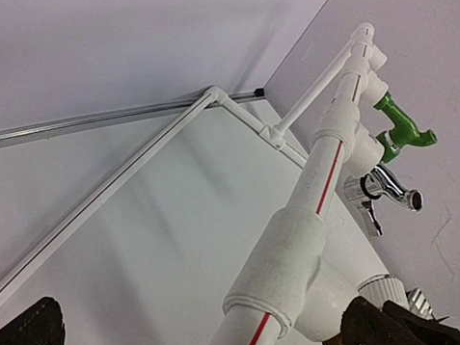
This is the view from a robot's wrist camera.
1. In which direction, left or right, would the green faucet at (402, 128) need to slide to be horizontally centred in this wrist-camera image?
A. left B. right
A
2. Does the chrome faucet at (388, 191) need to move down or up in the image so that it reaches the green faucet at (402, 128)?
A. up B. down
A
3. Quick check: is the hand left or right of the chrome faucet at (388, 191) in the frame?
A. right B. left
B
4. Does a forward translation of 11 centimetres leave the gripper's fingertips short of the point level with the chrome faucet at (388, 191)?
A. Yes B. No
A
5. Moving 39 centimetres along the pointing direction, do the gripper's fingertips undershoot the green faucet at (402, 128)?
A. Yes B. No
B
